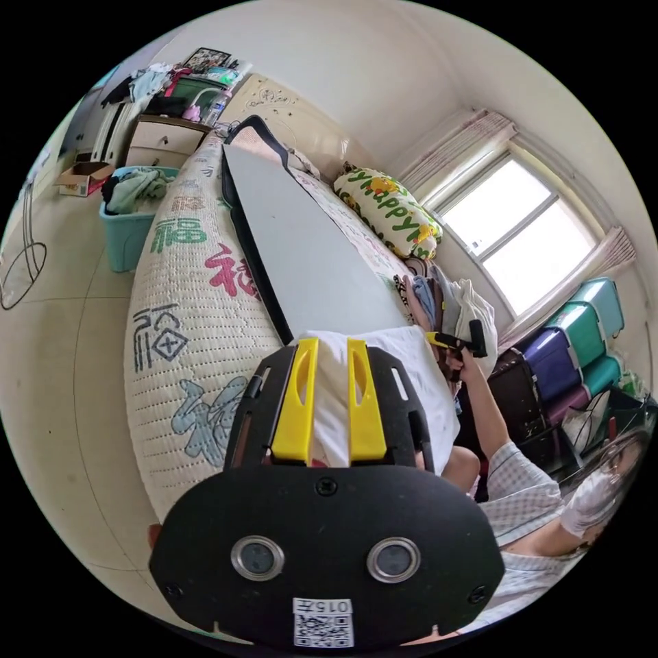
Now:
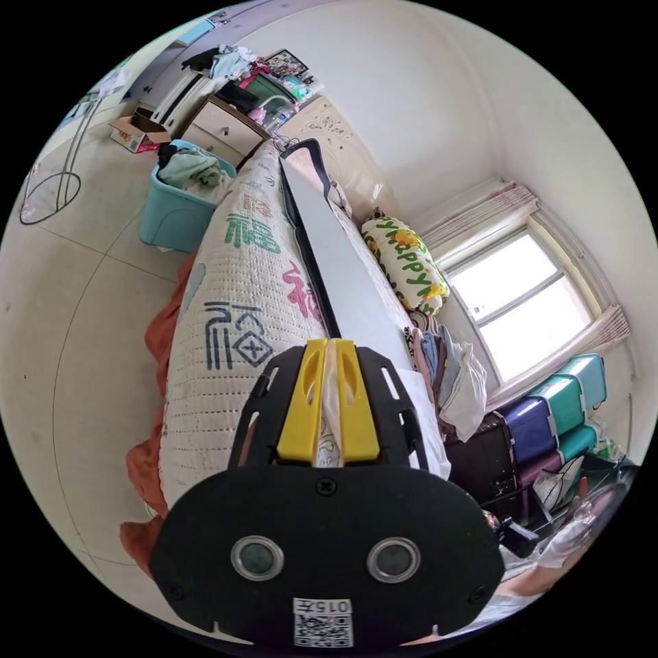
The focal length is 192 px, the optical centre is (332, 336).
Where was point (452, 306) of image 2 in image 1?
[448, 245]
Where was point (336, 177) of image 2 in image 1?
[294, 144]
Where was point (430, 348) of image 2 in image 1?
[424, 292]
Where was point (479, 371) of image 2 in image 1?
[484, 308]
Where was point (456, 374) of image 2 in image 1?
[457, 315]
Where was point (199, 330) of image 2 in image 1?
[131, 340]
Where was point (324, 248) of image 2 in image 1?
[269, 217]
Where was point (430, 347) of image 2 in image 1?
[424, 292]
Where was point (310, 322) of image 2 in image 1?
[239, 299]
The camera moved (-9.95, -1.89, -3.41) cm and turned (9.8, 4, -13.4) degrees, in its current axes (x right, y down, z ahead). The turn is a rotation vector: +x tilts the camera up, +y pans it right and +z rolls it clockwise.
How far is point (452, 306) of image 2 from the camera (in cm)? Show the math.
Match in image 1: (448, 245)
Lens distortion: too large to triangulate
Depth by eye ≈ 186.1 cm
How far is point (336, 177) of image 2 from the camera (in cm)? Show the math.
Match in image 1: (294, 144)
Lens distortion: too large to triangulate
Depth by eye ≈ 161.0 cm
